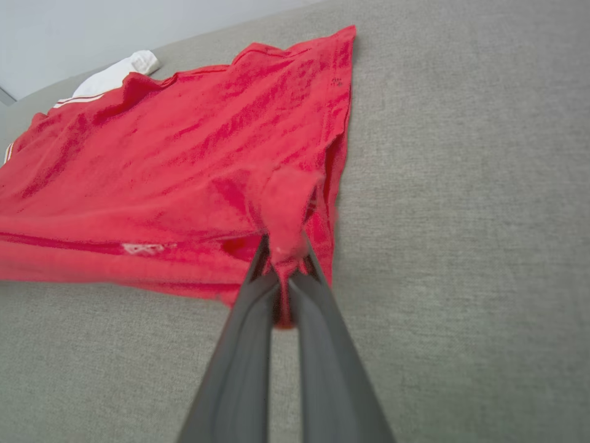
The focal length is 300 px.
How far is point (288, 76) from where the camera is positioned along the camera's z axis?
9.63 inches

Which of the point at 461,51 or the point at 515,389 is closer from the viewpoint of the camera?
the point at 515,389

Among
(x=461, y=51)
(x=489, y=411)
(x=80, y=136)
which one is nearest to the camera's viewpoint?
(x=489, y=411)

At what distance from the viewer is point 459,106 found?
195 mm

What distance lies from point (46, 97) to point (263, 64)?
0.439 meters

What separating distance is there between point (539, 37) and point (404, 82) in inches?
3.96

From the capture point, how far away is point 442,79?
211mm

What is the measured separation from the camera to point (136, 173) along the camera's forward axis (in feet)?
0.811

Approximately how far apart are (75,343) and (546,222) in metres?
0.289

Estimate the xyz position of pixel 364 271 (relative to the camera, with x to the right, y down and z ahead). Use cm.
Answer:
(3.6, 2.6, 16.1)

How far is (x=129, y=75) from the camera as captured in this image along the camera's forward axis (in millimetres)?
304

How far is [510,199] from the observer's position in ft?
0.521

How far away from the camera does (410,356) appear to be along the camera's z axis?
140 mm

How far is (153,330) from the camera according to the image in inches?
7.12

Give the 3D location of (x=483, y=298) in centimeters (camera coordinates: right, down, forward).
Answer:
(8.8, 3.6, 14.2)

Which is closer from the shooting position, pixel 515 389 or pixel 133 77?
pixel 515 389

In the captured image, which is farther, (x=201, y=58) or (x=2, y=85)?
(x=2, y=85)

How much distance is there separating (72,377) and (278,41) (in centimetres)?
33.9

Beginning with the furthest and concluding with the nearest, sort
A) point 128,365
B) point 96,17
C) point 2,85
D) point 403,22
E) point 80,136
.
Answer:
point 2,85, point 96,17, point 80,136, point 403,22, point 128,365

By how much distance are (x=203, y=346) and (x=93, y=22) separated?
0.752 metres

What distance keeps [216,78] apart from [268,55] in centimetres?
5.6

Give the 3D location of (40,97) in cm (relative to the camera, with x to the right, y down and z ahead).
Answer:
(-43.8, -21.3, 47.8)

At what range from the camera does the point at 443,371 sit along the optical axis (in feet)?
0.441
